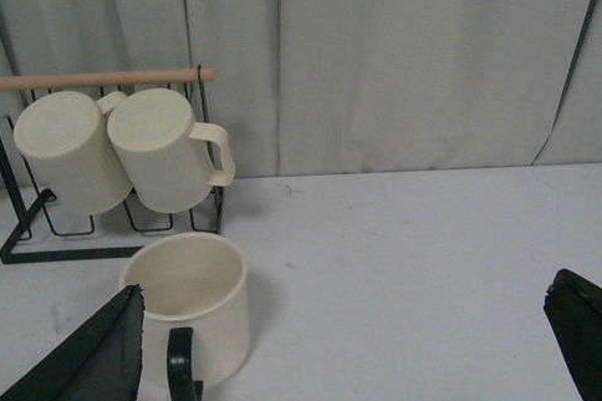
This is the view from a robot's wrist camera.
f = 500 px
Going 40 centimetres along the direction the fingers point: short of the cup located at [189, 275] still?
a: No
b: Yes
a
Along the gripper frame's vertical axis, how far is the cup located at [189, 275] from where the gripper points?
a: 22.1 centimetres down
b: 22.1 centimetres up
a
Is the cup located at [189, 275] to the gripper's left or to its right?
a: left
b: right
a
